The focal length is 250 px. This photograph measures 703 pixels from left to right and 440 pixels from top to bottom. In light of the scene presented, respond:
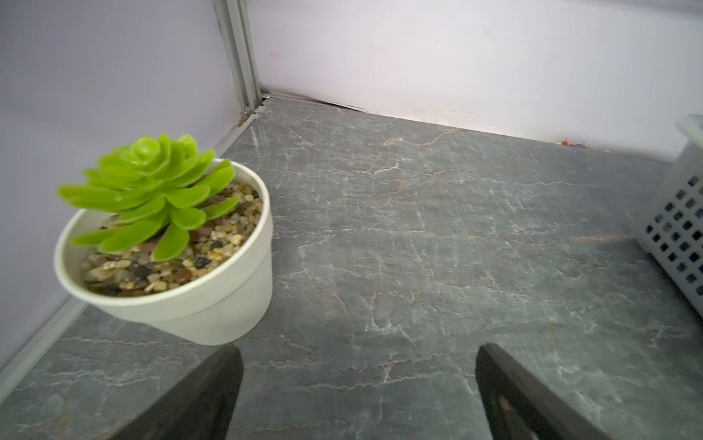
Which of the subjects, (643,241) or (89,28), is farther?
(643,241)

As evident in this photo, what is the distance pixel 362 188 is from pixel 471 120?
25.8 cm

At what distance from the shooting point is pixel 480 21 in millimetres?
329

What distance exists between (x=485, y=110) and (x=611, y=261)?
0.261 metres

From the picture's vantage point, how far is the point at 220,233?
129 mm

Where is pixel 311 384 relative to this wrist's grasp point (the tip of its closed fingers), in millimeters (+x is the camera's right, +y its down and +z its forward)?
(-27, 50, 62)

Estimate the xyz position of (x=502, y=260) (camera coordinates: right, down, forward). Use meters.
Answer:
(0.140, 0.038, 0.231)

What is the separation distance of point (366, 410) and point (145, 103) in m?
0.332

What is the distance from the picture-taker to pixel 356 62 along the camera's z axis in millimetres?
379

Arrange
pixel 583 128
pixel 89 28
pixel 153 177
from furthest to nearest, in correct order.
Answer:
1. pixel 583 128
2. pixel 89 28
3. pixel 153 177

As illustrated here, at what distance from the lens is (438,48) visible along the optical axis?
0.355m

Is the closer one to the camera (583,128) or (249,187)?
(249,187)

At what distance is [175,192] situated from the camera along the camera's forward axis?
116 millimetres

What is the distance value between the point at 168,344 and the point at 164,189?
0.111 meters

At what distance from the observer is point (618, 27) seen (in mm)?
315

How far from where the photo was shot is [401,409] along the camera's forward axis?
0.153 metres

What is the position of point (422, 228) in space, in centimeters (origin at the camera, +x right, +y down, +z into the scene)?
(7.1, 1.1, 25.0)

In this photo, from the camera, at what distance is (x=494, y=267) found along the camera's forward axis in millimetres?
226

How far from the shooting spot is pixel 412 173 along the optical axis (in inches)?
12.14

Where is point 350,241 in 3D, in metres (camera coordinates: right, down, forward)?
(-0.002, 0.022, 0.233)

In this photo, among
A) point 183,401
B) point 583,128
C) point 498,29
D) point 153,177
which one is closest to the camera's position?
point 183,401

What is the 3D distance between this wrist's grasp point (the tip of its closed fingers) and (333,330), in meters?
0.090

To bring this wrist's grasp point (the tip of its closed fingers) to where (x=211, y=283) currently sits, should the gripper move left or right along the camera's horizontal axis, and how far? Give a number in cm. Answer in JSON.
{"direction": "left", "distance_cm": 6.2}

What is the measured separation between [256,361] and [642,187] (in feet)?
1.613

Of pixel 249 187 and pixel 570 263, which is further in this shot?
pixel 570 263

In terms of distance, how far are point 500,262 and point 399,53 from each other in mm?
306

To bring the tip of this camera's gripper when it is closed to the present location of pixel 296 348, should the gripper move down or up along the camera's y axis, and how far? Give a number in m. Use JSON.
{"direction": "down", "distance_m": 0.035}
